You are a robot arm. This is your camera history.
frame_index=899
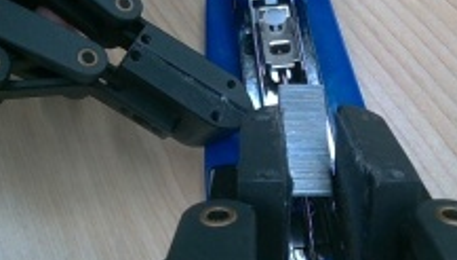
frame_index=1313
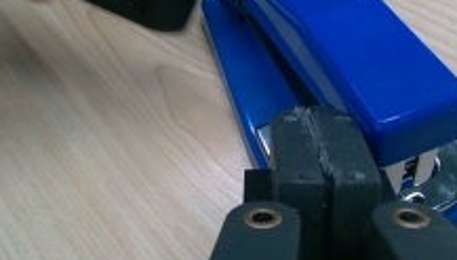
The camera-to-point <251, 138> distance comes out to 14.6 cm.
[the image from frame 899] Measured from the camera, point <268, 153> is 7.8 cm away.
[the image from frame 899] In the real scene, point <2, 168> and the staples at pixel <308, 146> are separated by 12.1 cm, point to point.
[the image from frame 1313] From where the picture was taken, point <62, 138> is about 17.5 cm away.
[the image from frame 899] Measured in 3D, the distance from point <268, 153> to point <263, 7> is 8.6 cm.
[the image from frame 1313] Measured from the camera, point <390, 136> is 8.0 cm away.
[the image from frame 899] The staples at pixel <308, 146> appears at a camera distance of 9.8 cm.
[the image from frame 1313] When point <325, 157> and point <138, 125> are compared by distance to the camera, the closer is point <325, 157>.
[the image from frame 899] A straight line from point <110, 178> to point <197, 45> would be 6.2 cm long.
